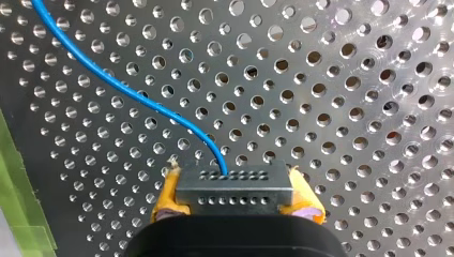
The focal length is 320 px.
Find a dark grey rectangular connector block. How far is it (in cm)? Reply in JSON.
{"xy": [250, 192], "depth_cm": 10.9}
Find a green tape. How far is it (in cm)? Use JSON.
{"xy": [19, 202], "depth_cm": 28.7}
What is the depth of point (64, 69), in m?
0.236
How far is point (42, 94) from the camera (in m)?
0.247
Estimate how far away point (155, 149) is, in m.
0.244
